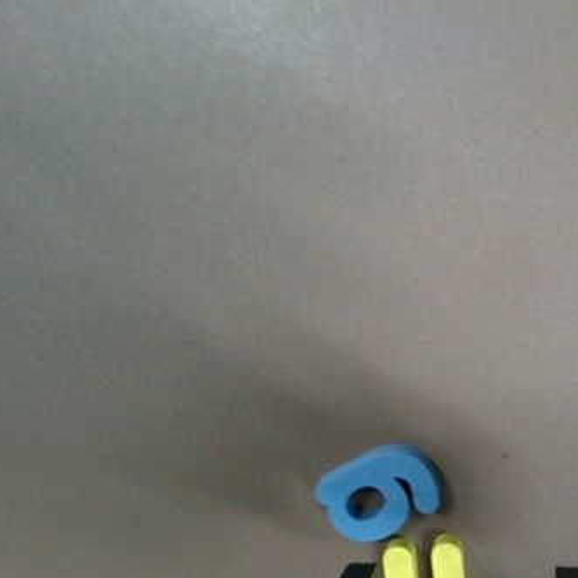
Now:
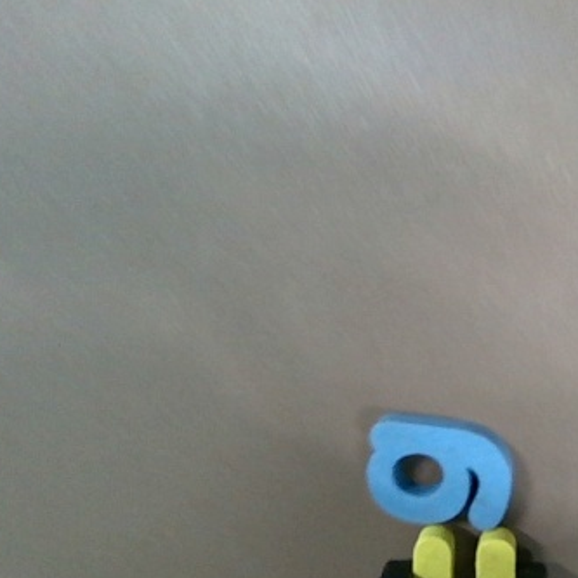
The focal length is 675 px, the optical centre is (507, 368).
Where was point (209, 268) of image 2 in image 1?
[159, 254]
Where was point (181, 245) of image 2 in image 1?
[135, 233]
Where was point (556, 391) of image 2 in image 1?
[445, 378]
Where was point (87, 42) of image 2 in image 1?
[59, 48]
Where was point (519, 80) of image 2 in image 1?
[434, 132]
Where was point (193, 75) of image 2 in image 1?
[157, 90]
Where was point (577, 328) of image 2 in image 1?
[465, 331]
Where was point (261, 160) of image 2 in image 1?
[212, 169]
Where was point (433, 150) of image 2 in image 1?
[360, 178]
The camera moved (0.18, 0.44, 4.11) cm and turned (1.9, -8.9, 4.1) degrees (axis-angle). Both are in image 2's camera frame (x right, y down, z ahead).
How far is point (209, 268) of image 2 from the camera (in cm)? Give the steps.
In image 1: (159, 254)
Lens distortion: small
Corrected for the turn = (159, 254) rotated by (-1.9, 8.9, -4.1) degrees = (278, 303)
Shift in x = 278 − 209 = 69 px
Pixels from centre = 278 − 507 = -229 px
Depth = (focal length × move right − pixels from centre × move ahead) ÷ shift = (675 × 0.18 − (-229) × 4.11) ÷ 69 = (121.5 − (-941.19)) ÷ 69 = 1062.69 ÷ 69 = 15.4 cm
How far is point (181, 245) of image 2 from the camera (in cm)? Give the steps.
In image 1: (135, 233)
Lens distortion: small
Corrected for the turn = (135, 233) rotated by (-1.9, 8.9, -4.1) degrees = (256, 286)
Shift in x = 256 − 181 = 75 px
Pixels from centre = 256 − 507 = -251 px
Depth = (focal length × move right − pixels from centre × move ahead) ÷ shift = (675 × 0.18 − (-251) × 4.11) ÷ 75 = (121.5 − (-1031.61)) ÷ 75 = 1153.11 ÷ 75 = 15.4 cm
